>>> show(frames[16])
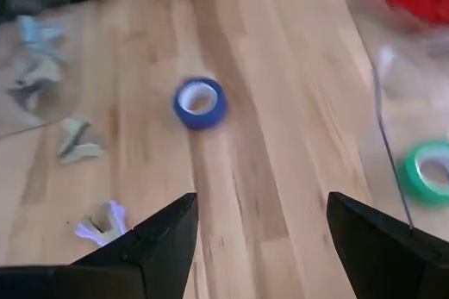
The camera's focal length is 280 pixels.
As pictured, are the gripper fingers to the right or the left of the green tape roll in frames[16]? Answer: left
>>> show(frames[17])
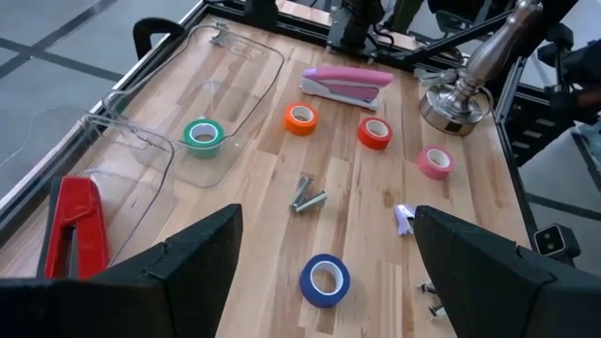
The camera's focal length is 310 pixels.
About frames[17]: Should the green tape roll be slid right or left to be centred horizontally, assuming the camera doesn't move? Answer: right
